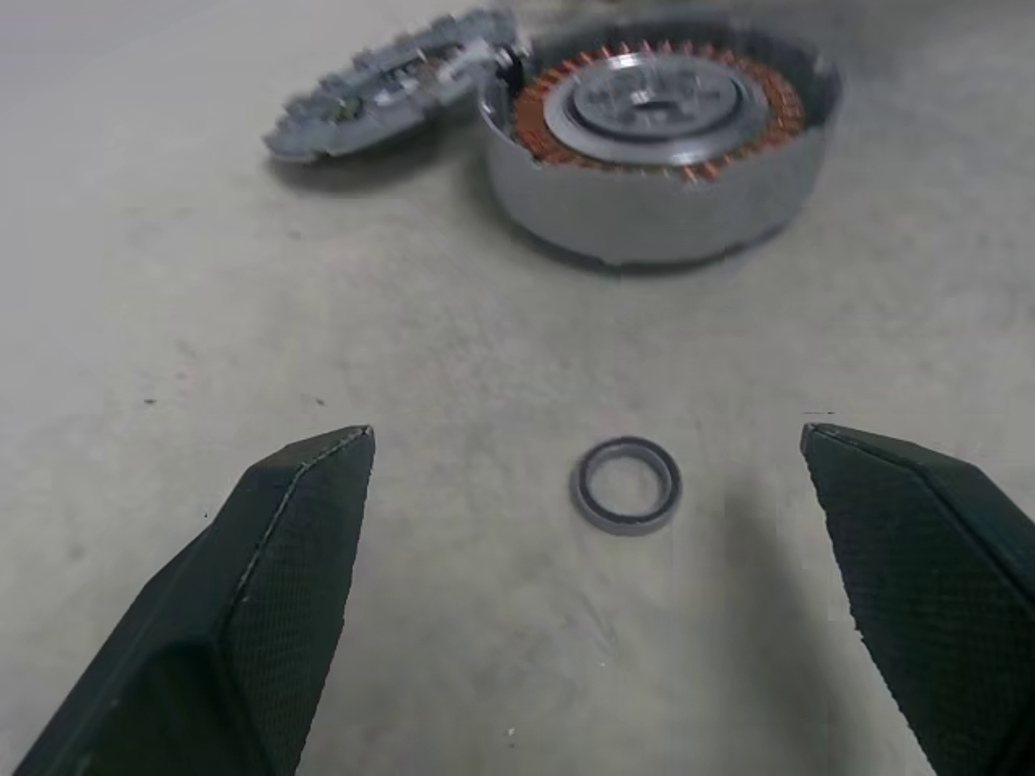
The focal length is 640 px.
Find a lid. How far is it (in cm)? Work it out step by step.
Pixel: (405, 81)
Edge pixels: (267, 146), (516, 30)
Apparent size = √((516 − 267)² + (146 − 30)²) = 275 px
Real size ≈ 8.7 cm
Depth = focal length × real size / apparent size = 640 × 8.7 / 275 = 20.2 cm
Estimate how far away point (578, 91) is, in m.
0.176
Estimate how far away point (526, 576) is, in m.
0.114
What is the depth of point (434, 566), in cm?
11.7
